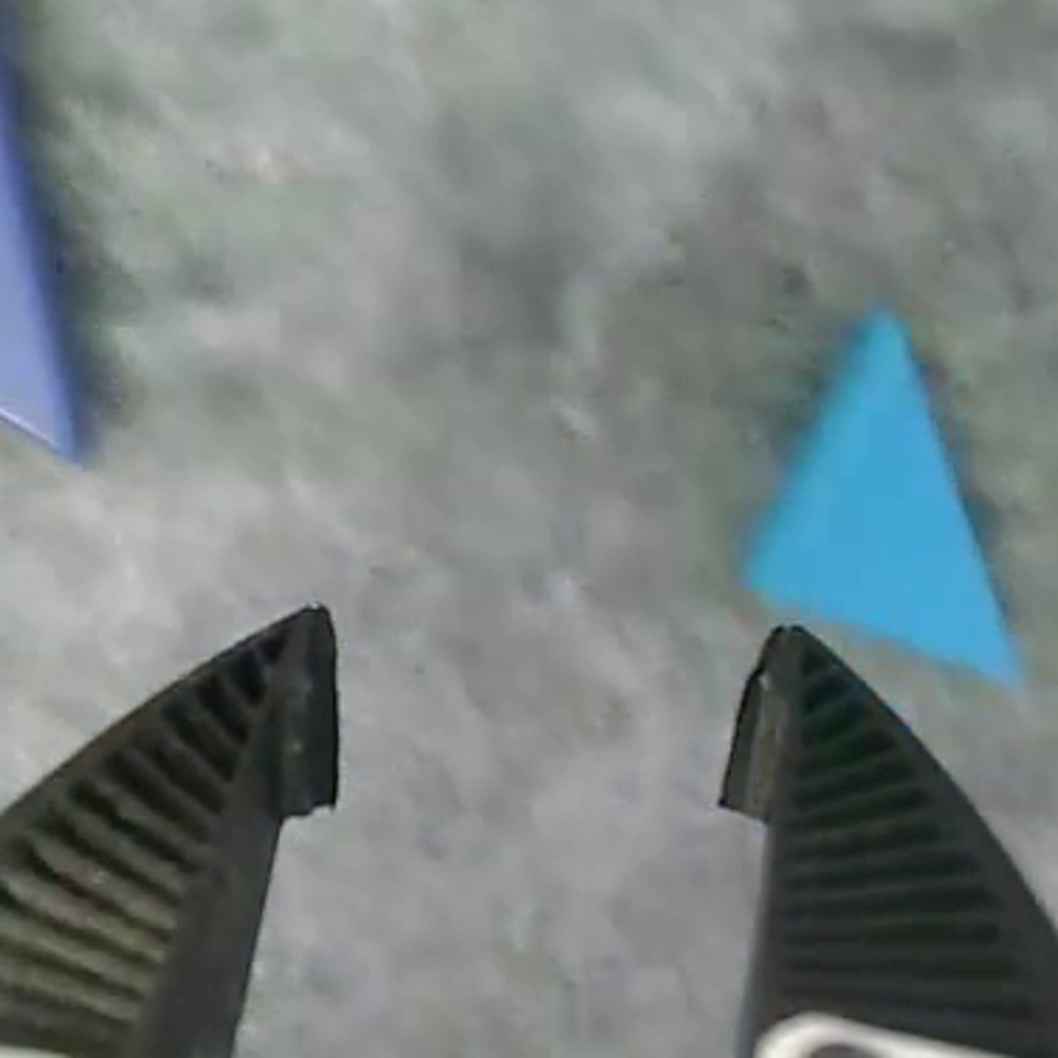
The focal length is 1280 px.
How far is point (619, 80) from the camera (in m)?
0.136
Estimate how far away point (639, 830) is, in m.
0.161
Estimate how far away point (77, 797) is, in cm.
9.9
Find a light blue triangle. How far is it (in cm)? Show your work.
Location: (881, 520)
Edge pixels: (745, 565), (964, 491)
Size in the image = √((964 − 745)² + (565 − 491)²) = 231 px
True size ≈ 2.5 cm
Depth = focal length × true size / size in the image = 1280 × 2.5 / 231 = 13.9 cm
